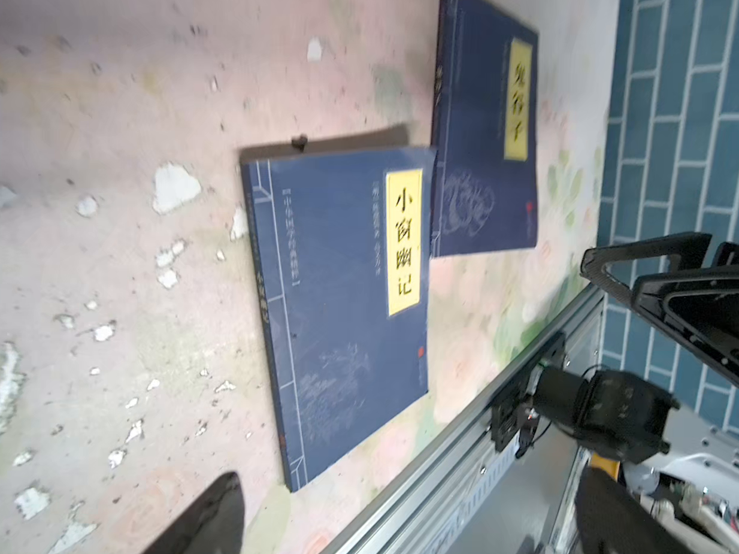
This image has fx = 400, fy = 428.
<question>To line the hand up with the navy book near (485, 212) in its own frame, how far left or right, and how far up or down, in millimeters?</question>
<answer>Right: 65 millimeters / down: 45 millimeters.</answer>
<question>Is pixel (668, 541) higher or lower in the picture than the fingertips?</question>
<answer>Lower.</answer>
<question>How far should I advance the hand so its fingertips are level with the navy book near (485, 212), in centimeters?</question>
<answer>26 centimeters.</answer>
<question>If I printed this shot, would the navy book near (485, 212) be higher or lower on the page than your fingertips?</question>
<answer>Higher.</answer>
